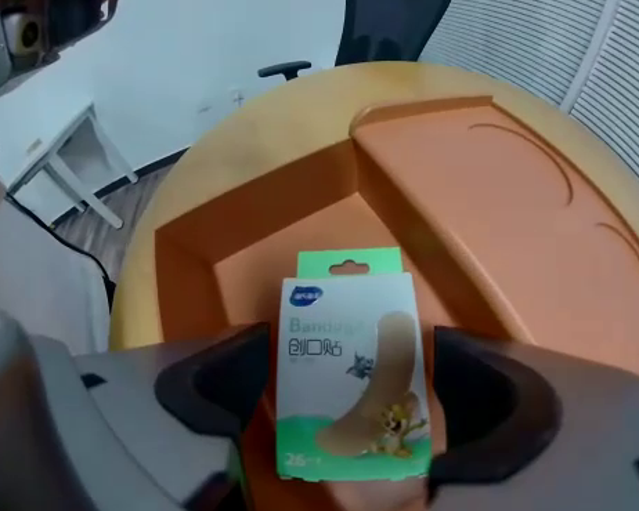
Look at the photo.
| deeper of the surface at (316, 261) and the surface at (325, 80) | The surface at (325, 80) |
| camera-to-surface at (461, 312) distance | 0.088 m |
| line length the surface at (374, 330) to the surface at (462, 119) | 0.159 m |
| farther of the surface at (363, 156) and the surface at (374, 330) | The surface at (363, 156) |
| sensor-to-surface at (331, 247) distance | 0.140 m |
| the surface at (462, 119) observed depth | 0.112 m |
